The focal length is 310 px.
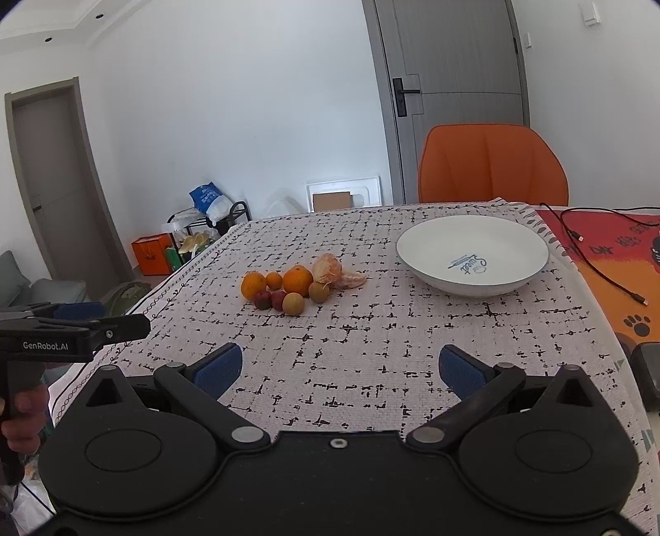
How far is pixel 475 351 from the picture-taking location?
0.265m

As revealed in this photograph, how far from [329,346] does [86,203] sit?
9.520 ft

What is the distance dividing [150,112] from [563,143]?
8.921ft

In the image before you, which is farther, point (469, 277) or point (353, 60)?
point (353, 60)

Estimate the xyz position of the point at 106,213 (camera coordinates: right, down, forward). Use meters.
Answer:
(-2.108, -0.531, 2.178)

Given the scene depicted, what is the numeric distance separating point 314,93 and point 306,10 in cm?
57.8

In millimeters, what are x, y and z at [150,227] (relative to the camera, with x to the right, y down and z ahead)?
(-1695, -400, 2383)

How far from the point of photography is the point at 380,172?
5.920 feet

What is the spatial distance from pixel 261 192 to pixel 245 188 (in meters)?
0.129

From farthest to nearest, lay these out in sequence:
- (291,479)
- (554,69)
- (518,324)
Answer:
(554,69)
(518,324)
(291,479)

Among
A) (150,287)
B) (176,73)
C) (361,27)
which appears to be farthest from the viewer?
(150,287)

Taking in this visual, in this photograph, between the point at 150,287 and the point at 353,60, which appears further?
the point at 150,287

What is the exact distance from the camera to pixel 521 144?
76.2cm

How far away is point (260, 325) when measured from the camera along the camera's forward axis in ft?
1.190

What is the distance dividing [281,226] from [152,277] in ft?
7.699

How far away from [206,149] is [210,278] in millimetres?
1864

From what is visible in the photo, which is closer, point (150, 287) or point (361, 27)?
point (361, 27)

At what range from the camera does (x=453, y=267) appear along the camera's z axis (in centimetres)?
39.2

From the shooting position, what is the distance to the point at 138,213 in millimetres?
2336

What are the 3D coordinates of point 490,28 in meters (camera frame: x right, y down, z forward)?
(0.873, -1.401, 1.186)

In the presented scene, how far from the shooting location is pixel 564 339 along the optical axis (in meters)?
0.243

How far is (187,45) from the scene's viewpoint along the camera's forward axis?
1544mm

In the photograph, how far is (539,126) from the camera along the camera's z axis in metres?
1.285
